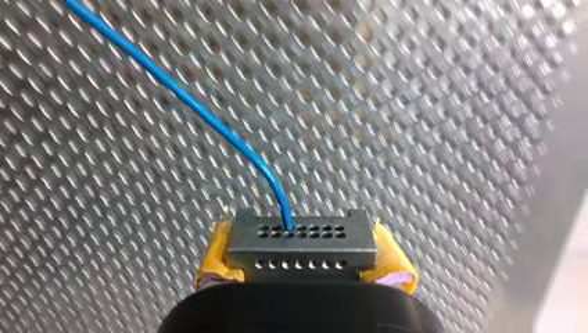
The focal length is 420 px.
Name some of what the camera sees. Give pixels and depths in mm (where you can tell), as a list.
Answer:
- blue cable (174,89)
- dark grey connector (298,242): 118 mm

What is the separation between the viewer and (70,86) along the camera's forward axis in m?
0.29

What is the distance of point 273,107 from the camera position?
29.9cm

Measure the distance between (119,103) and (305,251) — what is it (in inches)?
9.11

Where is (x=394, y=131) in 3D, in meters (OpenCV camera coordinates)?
(0.074, -0.035, 0.311)

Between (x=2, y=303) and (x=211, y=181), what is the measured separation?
0.825ft

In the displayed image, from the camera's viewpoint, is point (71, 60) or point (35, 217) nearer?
point (71, 60)

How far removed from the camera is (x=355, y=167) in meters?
0.33

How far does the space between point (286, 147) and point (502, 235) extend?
211mm

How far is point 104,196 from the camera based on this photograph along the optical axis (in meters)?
0.34

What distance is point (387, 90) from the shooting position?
0.970ft

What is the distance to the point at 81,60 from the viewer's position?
0.28m

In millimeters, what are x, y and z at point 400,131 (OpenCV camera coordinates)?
(78, -35, 312)

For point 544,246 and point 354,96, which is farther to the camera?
point 544,246

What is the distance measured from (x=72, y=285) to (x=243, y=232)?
0.34 metres

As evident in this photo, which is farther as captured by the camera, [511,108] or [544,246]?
[544,246]

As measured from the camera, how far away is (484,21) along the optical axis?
0.27m

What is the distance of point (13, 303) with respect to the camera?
15.64 inches
